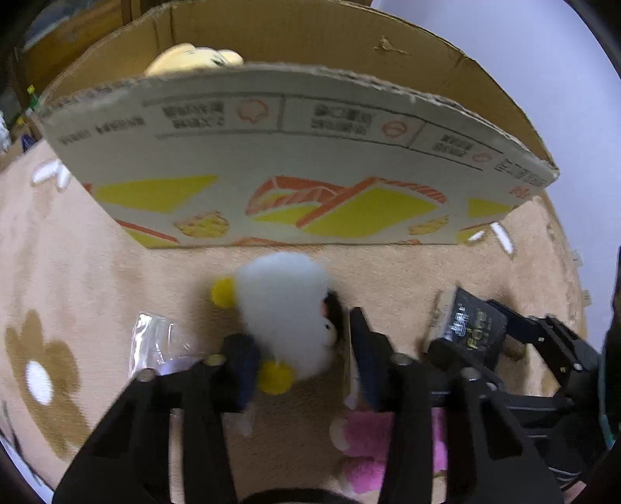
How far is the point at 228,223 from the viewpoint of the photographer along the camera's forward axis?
105 mm

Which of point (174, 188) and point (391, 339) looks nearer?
point (174, 188)

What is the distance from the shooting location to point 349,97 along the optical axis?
4.6 cm

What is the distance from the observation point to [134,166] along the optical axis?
0.187 feet

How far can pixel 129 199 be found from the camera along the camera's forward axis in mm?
73

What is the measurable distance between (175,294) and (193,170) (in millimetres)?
83

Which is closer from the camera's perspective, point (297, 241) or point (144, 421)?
point (144, 421)

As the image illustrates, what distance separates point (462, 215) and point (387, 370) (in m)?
0.097

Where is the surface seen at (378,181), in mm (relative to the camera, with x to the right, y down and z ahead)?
(26, -26, 83)

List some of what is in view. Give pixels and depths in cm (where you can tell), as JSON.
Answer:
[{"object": "clear plastic bag", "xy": [159, 345]}, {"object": "yellow plush", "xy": [190, 58]}, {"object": "cardboard box", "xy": [295, 155], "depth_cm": 6.7}]

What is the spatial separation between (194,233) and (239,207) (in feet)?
0.118

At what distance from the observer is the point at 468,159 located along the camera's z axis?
68mm

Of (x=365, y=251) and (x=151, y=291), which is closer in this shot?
(x=151, y=291)

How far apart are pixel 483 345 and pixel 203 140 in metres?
0.187

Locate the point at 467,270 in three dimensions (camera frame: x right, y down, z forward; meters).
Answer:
(0.135, 0.014, 0.168)

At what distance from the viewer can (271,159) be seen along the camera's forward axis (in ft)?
0.220

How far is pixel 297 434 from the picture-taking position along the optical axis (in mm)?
106

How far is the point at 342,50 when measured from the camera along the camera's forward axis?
5.29 inches
